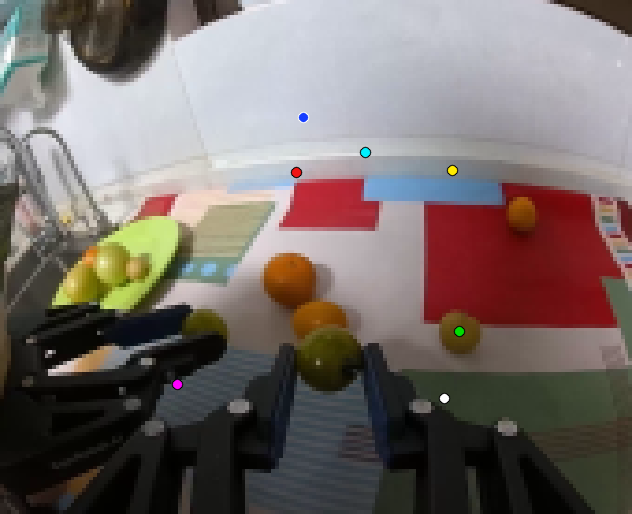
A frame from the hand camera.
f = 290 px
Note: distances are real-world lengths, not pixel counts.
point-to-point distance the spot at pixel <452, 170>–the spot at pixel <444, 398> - 24.9 centimeters.
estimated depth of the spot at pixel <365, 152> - 32.3 centimeters.
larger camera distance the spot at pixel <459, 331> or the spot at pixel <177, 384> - The spot at pixel <177, 384>.
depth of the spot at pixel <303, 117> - 32.4 centimeters.
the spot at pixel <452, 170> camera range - 29.5 centimeters.
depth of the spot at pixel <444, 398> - 14.3 centimeters.
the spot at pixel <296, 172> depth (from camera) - 35.8 centimeters.
